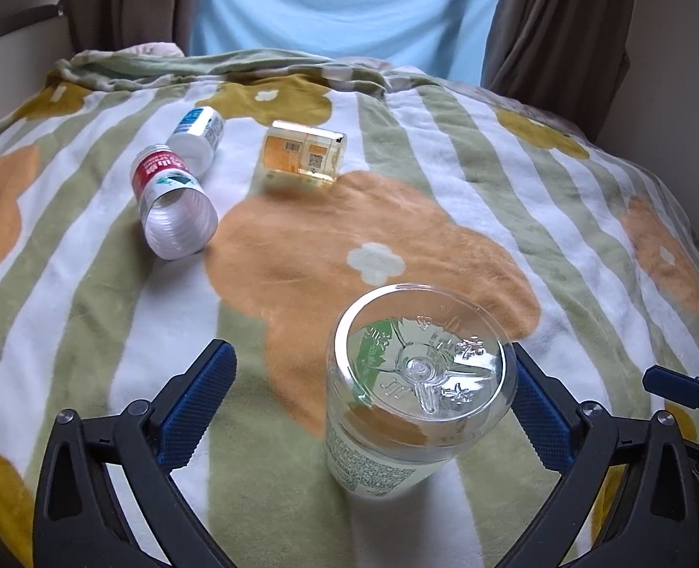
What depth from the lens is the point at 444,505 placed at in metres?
0.135

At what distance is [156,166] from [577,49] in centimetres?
134.8

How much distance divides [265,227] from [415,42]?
3.433 ft

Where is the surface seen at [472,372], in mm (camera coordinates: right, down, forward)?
(37, 28, 86)

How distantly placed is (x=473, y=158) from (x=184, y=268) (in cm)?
40.4

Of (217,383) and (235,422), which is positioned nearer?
(217,383)

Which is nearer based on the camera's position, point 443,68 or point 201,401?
point 201,401

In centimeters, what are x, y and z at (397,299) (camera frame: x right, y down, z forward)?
(1.6, 0.5, 10.2)

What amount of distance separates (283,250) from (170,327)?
0.363 feet

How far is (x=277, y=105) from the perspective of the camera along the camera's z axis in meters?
0.443

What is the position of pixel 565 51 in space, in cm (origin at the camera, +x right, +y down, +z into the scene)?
(78.8, -83.5, 67.1)

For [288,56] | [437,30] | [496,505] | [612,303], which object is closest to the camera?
[496,505]

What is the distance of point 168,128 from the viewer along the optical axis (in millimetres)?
355

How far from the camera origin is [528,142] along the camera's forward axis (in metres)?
0.451

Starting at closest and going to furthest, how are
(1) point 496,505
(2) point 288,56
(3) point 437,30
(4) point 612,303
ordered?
(1) point 496,505 → (4) point 612,303 → (2) point 288,56 → (3) point 437,30

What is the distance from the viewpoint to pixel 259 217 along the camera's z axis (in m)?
0.272

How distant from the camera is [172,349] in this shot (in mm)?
173

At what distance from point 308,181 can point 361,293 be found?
16.2 cm

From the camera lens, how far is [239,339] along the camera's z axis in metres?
0.188

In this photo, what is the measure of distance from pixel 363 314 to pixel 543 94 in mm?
1247

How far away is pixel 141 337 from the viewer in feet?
0.569

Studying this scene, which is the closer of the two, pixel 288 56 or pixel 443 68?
pixel 288 56

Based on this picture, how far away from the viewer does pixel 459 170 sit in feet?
1.282
